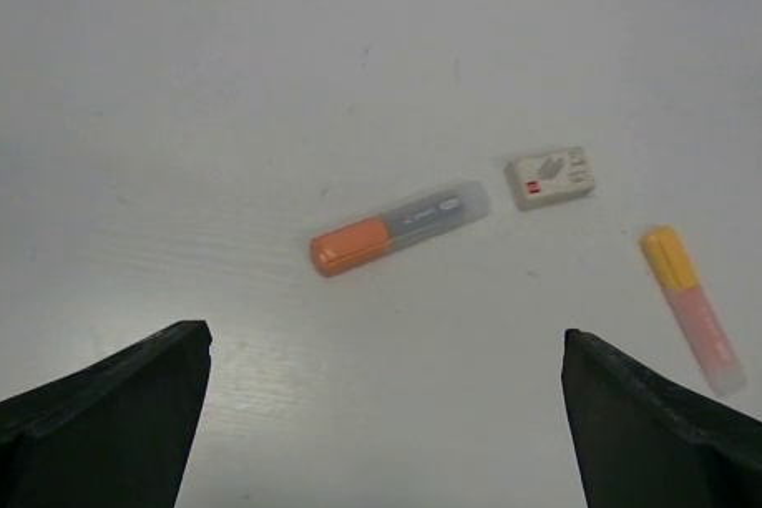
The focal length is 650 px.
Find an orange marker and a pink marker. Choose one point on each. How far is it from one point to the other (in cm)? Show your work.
Orange marker: pixel (435, 213), depth ≈ 40.4 cm
Pink marker: pixel (664, 249), depth ≈ 43.1 cm
Offset in the image plane ≈ 15.5 cm
Depth offset = 43.1 − 40.4 = 2.7 cm
Straight-line distance = √(offset in the image plane² + depth offset²) = √(15.5² + 2.7²) = 15.7 cm
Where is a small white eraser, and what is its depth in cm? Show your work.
Pixel: (543, 180)
Edges: (545, 155), (557, 202)
Apparent size = √((557 − 545)² + (202 − 155)²) = 49 px
Actual size ≈ 3.2 cm
Depth = focal length × actual size ÷ apparent size = 650 × 3.2 ÷ 49 = 42.4 cm
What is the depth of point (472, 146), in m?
0.436
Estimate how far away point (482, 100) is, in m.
0.447
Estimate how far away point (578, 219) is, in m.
0.439
